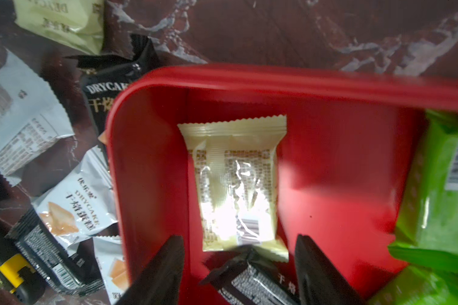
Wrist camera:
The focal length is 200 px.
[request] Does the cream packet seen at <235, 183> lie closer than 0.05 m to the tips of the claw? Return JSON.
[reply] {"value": true}
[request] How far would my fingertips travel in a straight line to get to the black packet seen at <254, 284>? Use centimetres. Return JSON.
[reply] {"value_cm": 5.2}
